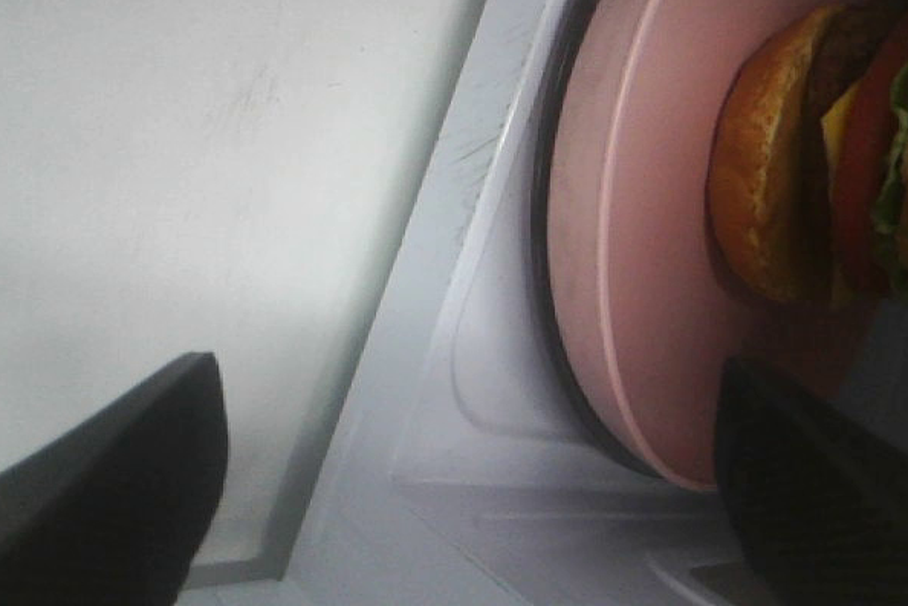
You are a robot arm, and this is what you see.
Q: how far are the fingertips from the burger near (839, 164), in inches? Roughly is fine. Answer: 7
